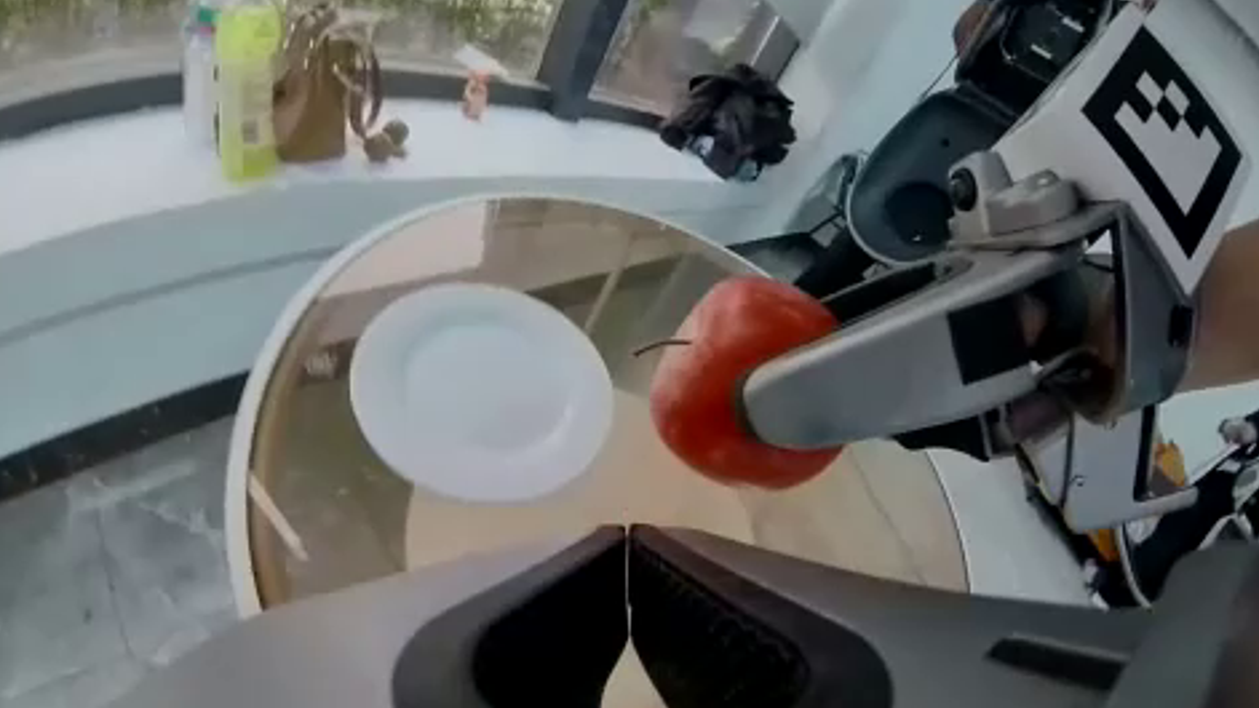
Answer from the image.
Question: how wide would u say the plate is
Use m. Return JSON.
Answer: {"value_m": 0.15}

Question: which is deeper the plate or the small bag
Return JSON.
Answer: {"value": "small bag"}

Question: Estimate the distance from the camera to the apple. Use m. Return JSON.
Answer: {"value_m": 0.12}

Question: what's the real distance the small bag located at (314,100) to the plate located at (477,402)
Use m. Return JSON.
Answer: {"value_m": 0.44}

